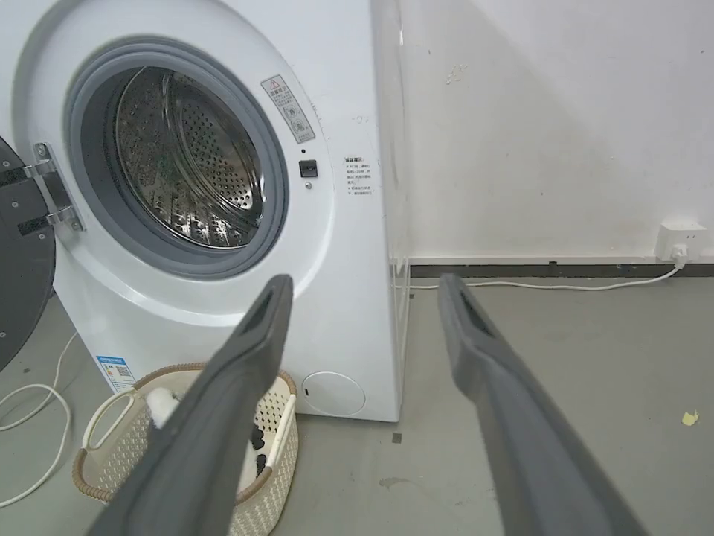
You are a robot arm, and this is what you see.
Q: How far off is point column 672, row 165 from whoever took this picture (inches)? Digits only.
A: 33.6
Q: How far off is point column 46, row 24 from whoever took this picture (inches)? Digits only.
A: 18.4
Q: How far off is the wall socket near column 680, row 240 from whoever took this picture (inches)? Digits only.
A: 35.1
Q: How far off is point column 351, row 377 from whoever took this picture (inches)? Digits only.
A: 24.0
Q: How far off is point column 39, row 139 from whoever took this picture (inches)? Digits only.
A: 21.7
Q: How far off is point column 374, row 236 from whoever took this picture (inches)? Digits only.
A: 19.1
